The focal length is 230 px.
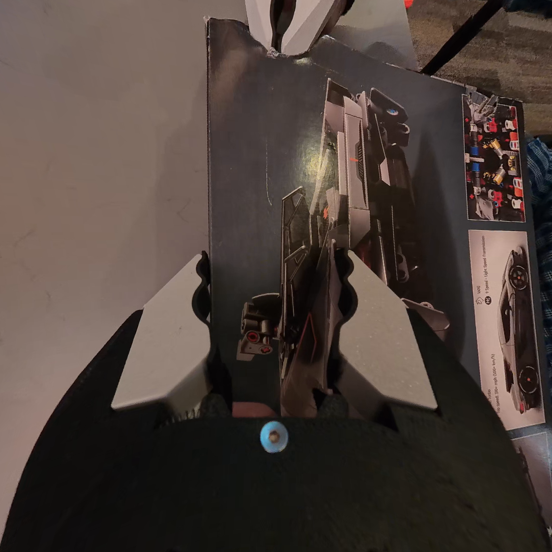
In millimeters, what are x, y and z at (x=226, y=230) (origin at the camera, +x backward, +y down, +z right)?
(-127, -25, -27)

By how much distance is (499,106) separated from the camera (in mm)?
189

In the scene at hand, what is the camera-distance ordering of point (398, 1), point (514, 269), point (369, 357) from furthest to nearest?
1. point (398, 1)
2. point (514, 269)
3. point (369, 357)

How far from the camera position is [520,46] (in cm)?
146.9

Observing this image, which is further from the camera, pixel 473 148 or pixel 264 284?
pixel 473 148

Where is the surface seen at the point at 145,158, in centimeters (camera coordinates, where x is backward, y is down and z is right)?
(-18.2, -9.2, -10.2)

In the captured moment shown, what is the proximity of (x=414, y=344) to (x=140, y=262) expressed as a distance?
0.600 ft

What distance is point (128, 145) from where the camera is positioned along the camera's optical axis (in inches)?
7.07

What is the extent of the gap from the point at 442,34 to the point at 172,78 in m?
1.89

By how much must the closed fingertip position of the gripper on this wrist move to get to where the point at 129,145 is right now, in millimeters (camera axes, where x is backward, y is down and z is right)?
(-28, -86, -114)

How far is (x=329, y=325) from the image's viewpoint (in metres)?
0.14

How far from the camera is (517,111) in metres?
0.19

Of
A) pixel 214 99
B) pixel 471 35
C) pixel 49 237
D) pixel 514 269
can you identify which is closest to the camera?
pixel 214 99

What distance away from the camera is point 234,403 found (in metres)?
0.12

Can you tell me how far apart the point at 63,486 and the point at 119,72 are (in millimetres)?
255

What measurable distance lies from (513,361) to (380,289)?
0.563 ft

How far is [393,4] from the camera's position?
0.852 feet

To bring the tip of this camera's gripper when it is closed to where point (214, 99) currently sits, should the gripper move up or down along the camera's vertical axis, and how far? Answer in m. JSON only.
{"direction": "up", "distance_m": 0.082}

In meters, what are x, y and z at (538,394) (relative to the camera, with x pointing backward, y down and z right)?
(-0.182, 0.093, 0.205)

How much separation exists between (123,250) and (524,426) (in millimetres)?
332

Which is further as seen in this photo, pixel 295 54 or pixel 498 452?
pixel 295 54

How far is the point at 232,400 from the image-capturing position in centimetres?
12.2

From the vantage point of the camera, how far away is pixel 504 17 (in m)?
1.45

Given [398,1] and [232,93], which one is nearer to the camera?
[232,93]

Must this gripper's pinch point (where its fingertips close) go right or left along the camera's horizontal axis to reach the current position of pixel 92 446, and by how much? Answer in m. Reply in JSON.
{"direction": "left", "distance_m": 0.041}

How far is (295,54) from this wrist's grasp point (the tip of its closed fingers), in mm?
117

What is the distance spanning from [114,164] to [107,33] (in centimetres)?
10.4
